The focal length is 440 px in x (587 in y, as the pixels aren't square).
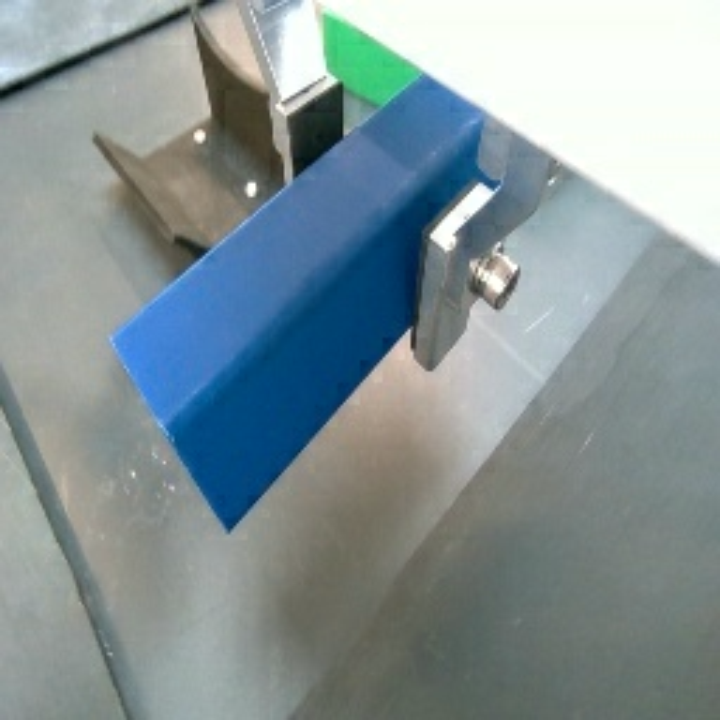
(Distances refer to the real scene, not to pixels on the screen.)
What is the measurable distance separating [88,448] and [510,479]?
233 mm

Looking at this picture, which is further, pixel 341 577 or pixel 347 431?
pixel 347 431

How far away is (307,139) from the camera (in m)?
0.136

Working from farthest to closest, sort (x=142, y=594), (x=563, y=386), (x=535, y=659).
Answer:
(x=563, y=386), (x=142, y=594), (x=535, y=659)

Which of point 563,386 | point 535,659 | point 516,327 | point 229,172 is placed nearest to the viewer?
point 535,659

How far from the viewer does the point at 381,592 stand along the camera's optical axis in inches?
8.44

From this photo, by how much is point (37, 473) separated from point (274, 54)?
226mm

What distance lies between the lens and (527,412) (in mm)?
247

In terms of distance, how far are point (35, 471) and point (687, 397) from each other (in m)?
0.329

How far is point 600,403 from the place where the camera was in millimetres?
214

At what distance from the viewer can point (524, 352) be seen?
0.279 metres

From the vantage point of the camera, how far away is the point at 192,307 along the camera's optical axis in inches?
3.99

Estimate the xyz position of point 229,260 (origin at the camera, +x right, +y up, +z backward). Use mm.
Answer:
(-30, 18, -107)

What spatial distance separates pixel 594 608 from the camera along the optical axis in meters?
0.139

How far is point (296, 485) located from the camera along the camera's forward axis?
0.241 m

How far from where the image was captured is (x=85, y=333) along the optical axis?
0.291 metres

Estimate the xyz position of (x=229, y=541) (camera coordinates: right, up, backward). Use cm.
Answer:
(-6.4, -7.1, -22.7)

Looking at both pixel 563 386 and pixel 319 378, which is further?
pixel 563 386

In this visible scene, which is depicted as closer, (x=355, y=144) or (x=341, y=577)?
(x=355, y=144)

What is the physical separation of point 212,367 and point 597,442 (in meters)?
0.174

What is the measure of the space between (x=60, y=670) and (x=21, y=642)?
1.8cm

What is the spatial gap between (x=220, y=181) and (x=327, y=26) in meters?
0.156

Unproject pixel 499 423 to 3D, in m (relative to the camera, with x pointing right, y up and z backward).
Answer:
(0.086, -0.028, -0.257)
